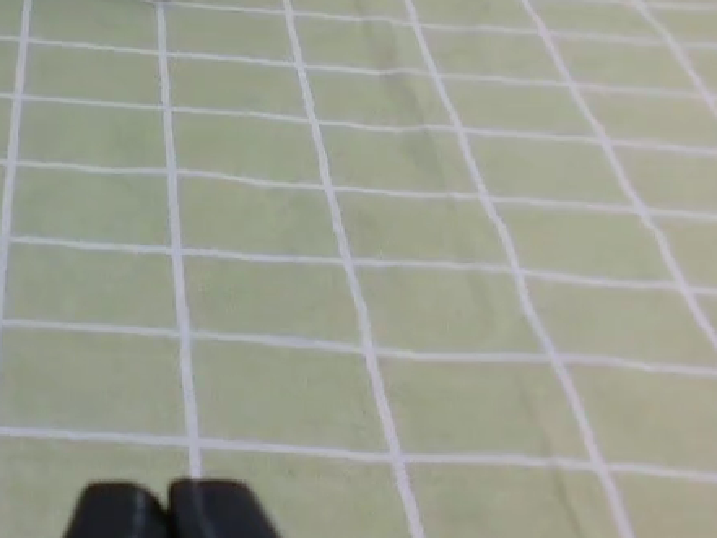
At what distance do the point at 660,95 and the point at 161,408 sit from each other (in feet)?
0.892

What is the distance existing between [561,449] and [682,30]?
11.23 inches

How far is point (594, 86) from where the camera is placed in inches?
21.84

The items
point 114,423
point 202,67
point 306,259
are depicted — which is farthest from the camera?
point 202,67

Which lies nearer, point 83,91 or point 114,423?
point 114,423

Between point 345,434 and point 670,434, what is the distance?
8.5 centimetres

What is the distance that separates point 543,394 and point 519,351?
1.7cm

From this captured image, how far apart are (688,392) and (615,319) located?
32mm

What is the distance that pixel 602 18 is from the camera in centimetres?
61.0

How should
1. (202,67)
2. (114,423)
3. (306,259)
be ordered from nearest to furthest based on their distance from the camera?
(114,423), (306,259), (202,67)

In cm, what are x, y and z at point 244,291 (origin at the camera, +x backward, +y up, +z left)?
(-40.5, -0.6, 3.1)

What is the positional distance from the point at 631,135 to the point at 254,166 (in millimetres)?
142

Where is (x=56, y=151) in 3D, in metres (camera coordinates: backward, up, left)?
(-0.442, 0.036, 0.092)

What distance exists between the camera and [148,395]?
14.24 inches

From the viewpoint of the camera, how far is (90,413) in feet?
1.154

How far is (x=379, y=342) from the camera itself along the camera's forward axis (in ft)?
1.310

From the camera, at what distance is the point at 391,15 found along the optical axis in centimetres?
57.6

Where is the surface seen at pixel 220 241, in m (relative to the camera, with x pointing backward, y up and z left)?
(-0.423, 0.008, 0.039)

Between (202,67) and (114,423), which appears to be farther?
(202,67)

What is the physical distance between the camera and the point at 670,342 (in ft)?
1.399

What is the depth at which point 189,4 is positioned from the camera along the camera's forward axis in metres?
0.547

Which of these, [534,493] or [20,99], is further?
[20,99]

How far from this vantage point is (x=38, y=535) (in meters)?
0.317
